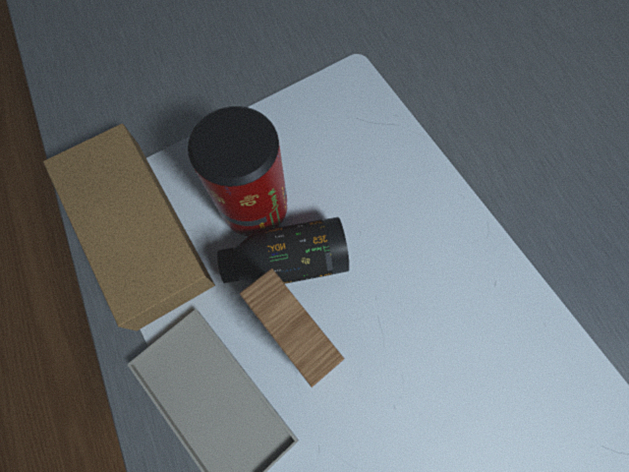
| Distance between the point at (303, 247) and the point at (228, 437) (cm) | 17.0 cm |
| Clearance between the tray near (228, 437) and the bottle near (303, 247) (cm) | 3.5 cm |
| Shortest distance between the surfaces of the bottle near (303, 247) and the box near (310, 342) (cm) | 0.5 cm |
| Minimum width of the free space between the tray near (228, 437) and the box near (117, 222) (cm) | 1.2 cm |
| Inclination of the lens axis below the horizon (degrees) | 72° |
